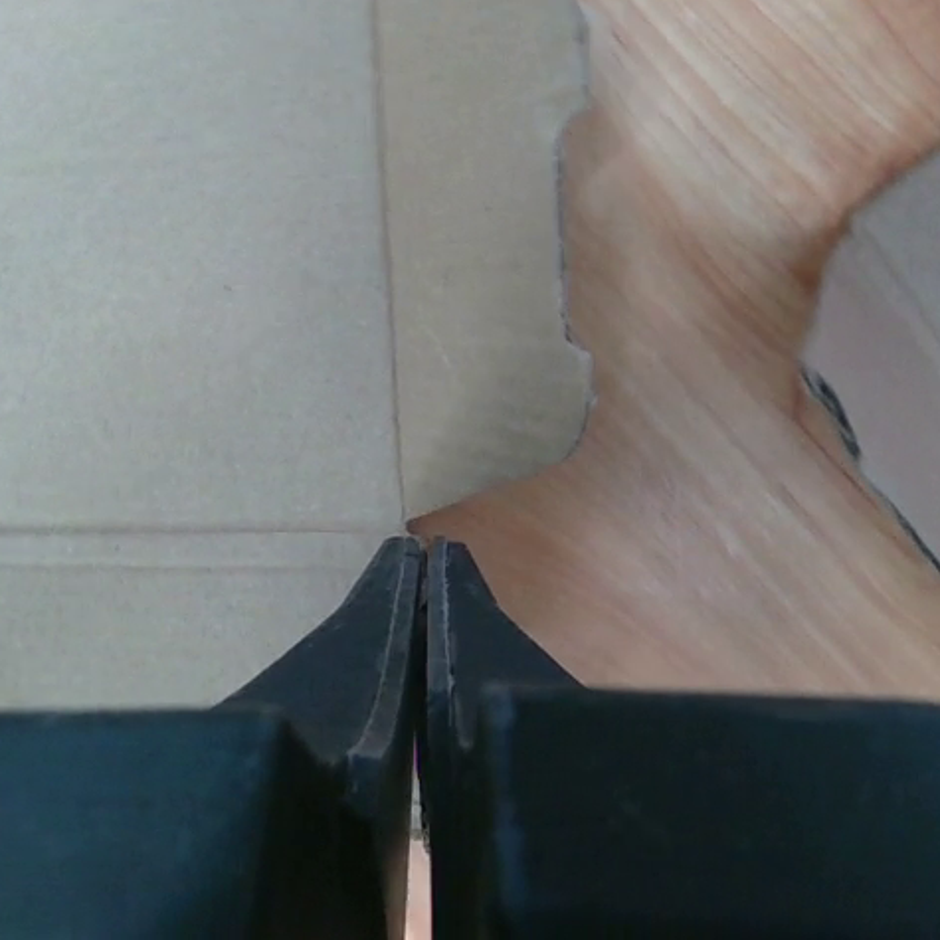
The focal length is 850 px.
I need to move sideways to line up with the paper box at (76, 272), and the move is 5.6 cm to the left.
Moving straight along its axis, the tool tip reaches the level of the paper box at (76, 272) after 4.1 cm.
